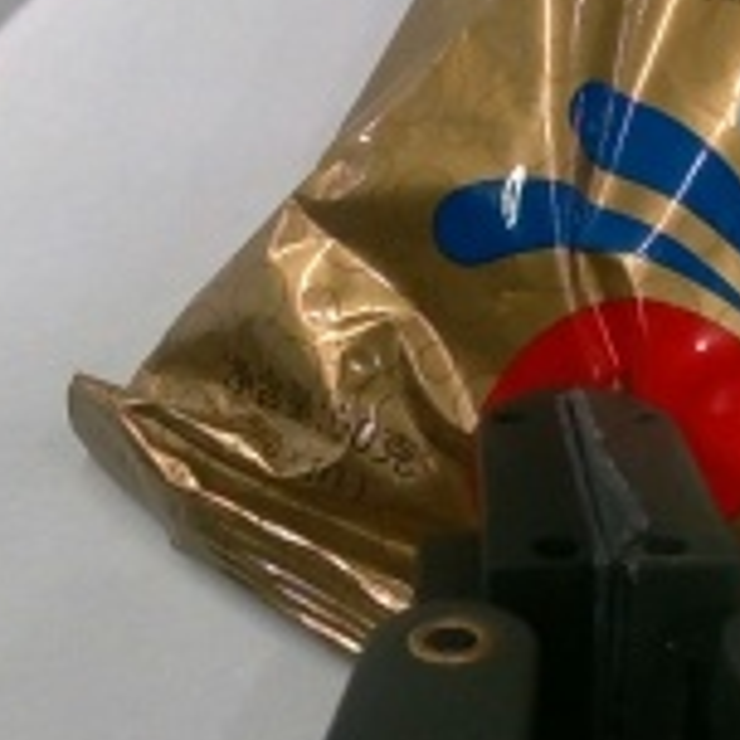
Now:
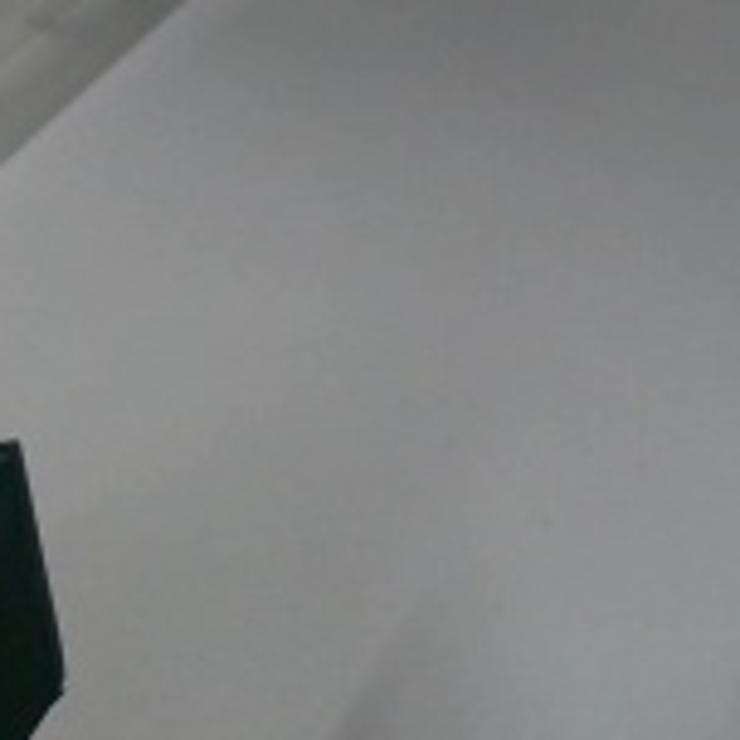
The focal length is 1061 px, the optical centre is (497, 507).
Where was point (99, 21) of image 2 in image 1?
out of view
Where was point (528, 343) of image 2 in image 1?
hidden
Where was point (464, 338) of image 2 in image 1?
hidden
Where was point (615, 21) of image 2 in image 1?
out of view
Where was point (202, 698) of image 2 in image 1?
out of view
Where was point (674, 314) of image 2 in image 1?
out of view
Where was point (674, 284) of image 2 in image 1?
out of view
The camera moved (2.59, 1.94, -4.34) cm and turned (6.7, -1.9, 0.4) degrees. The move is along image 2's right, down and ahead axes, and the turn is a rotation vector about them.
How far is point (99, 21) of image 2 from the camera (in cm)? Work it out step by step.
Same point in image 1: out of view, so can't triangulate
Estimated depth ≈ 23.2 cm
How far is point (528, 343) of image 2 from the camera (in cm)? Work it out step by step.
Same point in image 1: hidden, so can't triangulate
Estimated depth ≈ 17.2 cm
